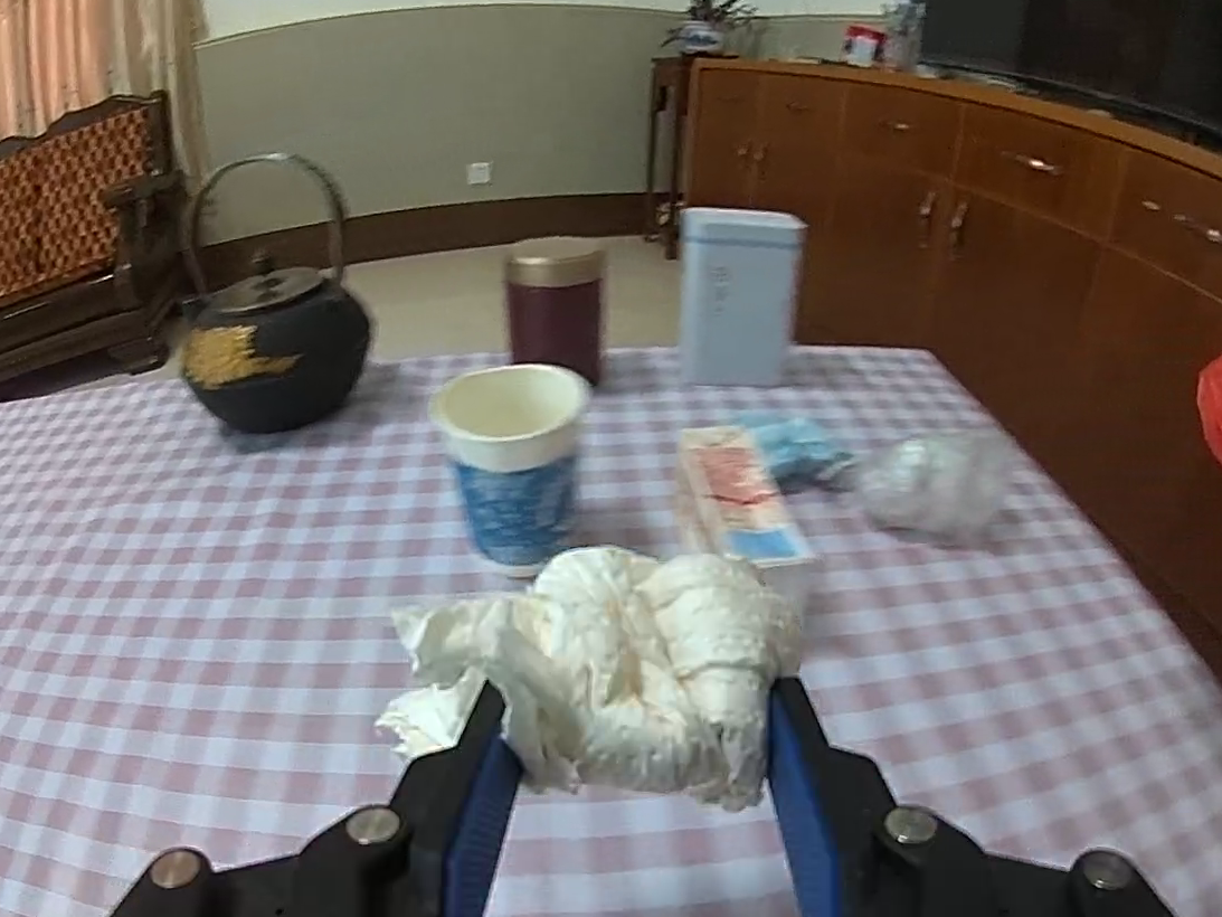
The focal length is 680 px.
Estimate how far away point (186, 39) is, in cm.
152.3
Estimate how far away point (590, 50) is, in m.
2.12
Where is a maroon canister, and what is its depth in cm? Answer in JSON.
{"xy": [556, 312], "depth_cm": 44.2}
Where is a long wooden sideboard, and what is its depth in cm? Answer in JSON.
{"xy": [1161, 285], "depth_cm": 77.7}
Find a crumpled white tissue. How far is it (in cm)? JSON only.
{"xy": [635, 665], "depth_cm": 10.7}
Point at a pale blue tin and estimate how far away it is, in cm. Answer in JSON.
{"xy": [741, 295], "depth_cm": 45.9}
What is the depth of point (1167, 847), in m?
0.19
